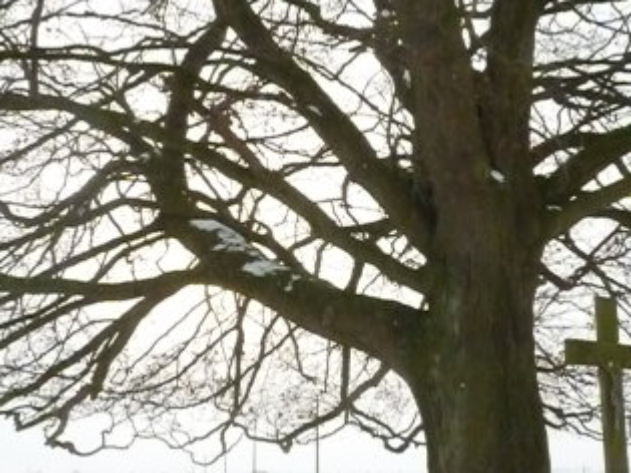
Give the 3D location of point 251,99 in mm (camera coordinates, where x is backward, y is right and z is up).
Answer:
(-8303, -546, 1176)

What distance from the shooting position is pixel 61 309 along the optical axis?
8.17 meters

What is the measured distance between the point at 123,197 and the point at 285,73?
1727 mm

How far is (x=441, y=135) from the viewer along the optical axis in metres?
6.96

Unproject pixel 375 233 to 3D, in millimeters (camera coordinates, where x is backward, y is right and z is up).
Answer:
(-9218, 583, 28)

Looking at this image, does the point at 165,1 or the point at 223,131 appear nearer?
the point at 165,1

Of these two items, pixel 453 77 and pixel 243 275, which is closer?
pixel 453 77

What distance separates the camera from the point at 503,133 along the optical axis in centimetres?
738

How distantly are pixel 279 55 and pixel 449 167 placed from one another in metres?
1.60

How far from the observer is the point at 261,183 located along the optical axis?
788 centimetres

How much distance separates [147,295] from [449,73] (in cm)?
314

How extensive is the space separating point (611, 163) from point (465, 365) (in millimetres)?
2000

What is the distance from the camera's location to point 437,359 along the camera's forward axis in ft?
23.2

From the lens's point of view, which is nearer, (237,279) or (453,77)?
(453,77)

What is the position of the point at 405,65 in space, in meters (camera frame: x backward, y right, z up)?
(-6.59, 0.62, 1.17)

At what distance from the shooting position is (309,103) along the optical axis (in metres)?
7.72

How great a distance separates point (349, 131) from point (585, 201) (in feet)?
6.43

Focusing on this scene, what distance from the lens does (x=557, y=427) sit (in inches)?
460

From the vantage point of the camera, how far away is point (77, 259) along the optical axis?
25.0 ft

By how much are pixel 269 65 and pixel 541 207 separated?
7.93ft

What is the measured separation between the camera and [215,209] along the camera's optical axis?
875cm
